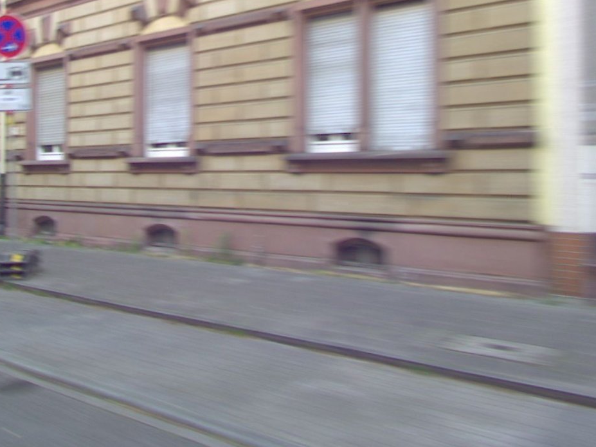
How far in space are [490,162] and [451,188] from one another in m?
0.55

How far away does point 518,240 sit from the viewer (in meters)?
7.67

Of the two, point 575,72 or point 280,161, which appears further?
point 280,161

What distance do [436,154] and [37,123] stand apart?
877 cm

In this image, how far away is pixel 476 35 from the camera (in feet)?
25.3

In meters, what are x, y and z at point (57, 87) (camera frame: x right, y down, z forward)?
(-4.85, -2.66, 12.27)

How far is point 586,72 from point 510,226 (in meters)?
1.80

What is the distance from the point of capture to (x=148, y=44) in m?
10.8

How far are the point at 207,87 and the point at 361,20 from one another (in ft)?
8.96

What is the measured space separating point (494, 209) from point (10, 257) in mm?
7725

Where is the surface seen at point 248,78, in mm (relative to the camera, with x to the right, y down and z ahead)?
(-742, -2120, 9529)

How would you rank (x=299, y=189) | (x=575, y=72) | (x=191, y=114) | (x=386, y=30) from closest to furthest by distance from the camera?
(x=575, y=72) < (x=386, y=30) < (x=299, y=189) < (x=191, y=114)

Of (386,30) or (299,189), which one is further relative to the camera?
(299,189)

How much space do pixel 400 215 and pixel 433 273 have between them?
79cm

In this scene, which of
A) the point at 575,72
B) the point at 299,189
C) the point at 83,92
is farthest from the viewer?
the point at 83,92

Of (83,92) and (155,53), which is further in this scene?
(83,92)

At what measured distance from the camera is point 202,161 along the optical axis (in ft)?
33.3

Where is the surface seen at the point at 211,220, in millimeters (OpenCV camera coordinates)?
(-1359, -43, 10051)

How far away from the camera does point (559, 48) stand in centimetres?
736

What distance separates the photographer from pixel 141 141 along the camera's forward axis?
10970 millimetres

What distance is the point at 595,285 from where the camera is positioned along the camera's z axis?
7.27 m

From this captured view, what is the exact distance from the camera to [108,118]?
11.3m

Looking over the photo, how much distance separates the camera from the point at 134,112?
35.9ft
